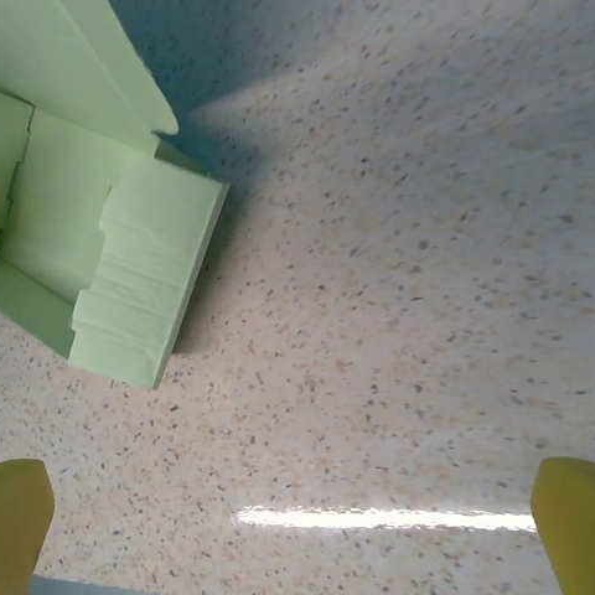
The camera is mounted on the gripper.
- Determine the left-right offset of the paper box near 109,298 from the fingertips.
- Looks like 0.075 m left.
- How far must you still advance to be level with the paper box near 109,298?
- Roughly 0.116 m ahead of the tips.
